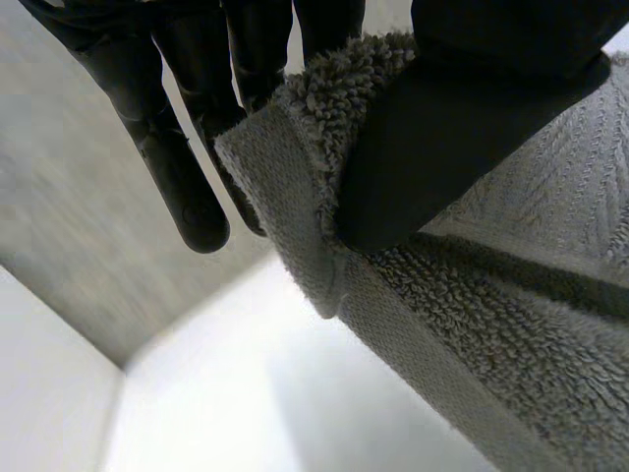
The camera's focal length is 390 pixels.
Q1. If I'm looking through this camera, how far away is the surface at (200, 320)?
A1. Roughly 59.0cm

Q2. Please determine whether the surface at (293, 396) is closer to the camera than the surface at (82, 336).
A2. Yes

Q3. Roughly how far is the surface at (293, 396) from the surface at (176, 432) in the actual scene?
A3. Roughly 15.1cm

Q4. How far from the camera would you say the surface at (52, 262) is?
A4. Roughly 55.2cm

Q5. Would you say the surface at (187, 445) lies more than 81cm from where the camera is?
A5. No

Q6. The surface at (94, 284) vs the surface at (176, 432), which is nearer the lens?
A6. The surface at (176, 432)

